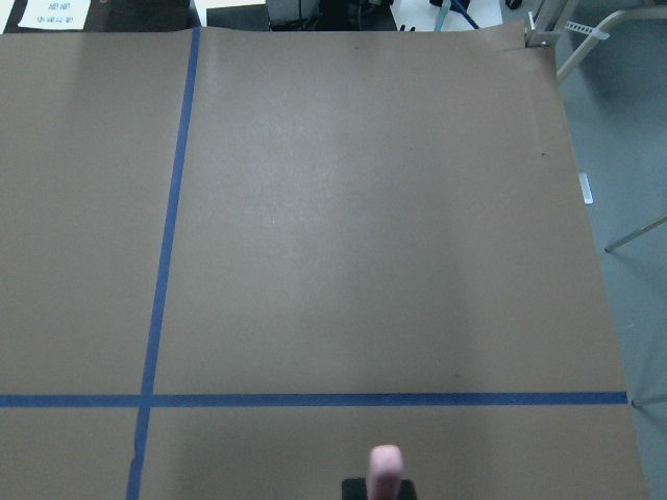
Could you work out the distance between the surface at (59, 188) and the surface at (434, 239)? Answer in a sentence.
=> As the crow flies, the surface at (59, 188) to the surface at (434, 239) is 36.8 centimeters.
Which is further into the scene, the surface at (434, 239) or the surface at (572, 449)? Answer in a sentence.
=> Between the surface at (434, 239) and the surface at (572, 449), the greater distance from the camera belongs to the surface at (434, 239).
Find the distance between the surface at (553, 267) and the camera. Answer in a sentence.
=> The depth at the surface at (553, 267) is 44.4 centimeters.
The surface at (418, 268) or the surface at (235, 478): which one is farther away from the camera? Answer in a sentence.
=> Between the surface at (418, 268) and the surface at (235, 478), the one lying at greater depth is the surface at (418, 268).
